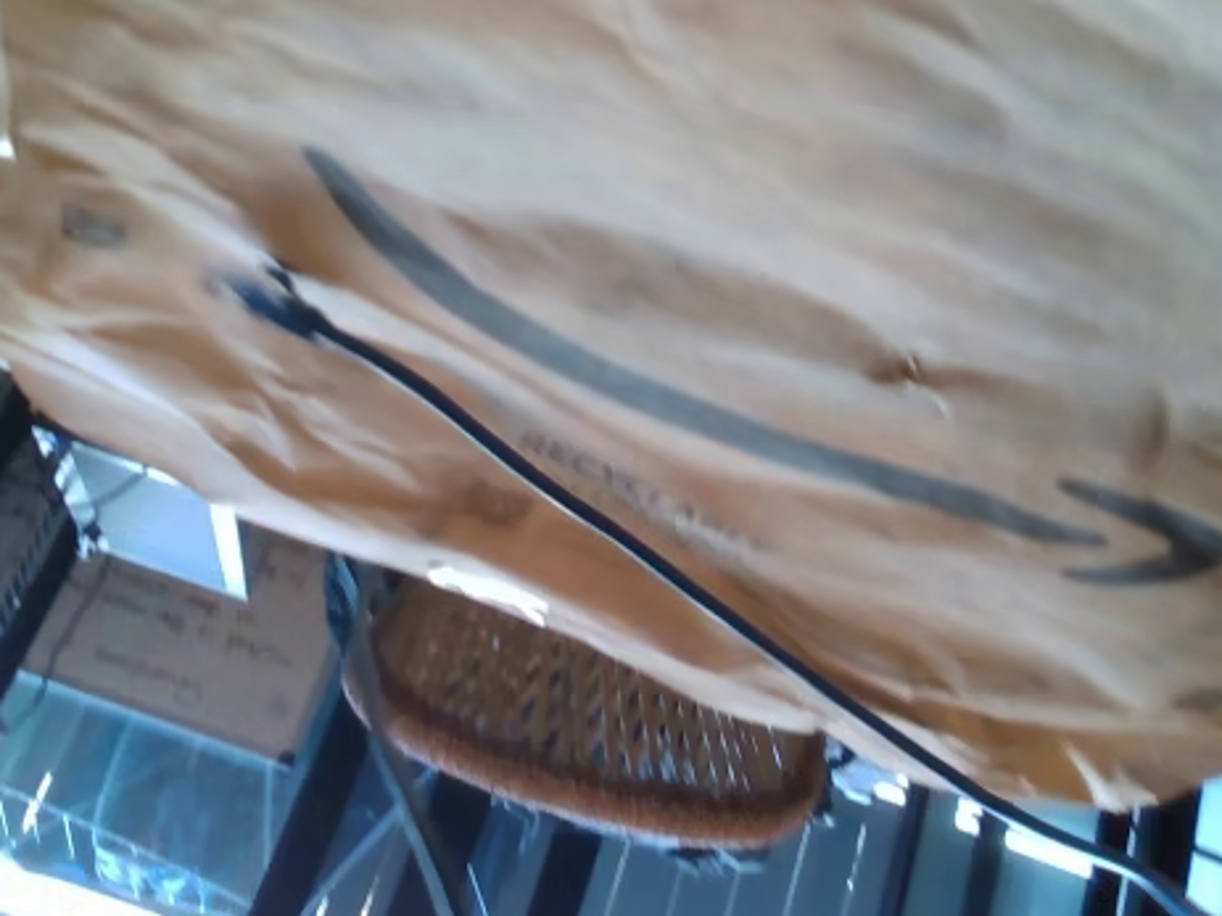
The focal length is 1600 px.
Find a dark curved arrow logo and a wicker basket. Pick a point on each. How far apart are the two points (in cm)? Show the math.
Dark curved arrow logo: at (1191, 545), depth ≈ 43.8 cm
Wicker basket: at (505, 703), depth ≈ 159.7 cm
Difference in the image plane ≈ 35.3 cm
Depth difference = 159.7 - 43.8 = 115.9 cm
Straight-line distance = √(difference in the image plane² + depth difference²) = √(35.3² + 115.9²) = 121.2 cm
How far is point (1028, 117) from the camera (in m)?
0.286
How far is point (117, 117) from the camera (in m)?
0.393
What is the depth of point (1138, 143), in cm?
28.5
